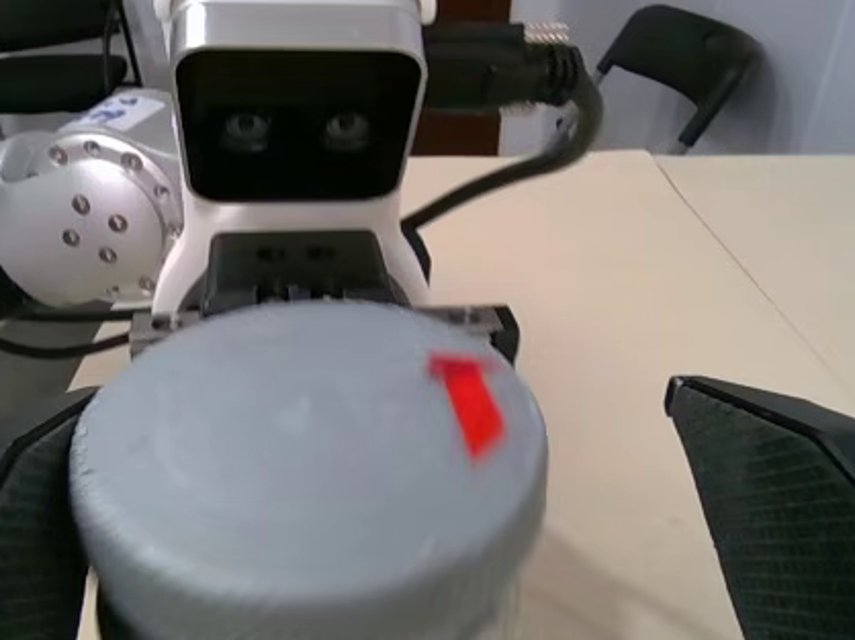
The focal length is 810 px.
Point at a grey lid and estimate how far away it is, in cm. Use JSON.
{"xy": [283, 501], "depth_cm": 7.6}
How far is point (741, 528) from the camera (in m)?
0.09
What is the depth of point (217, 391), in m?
0.09
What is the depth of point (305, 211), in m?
0.17
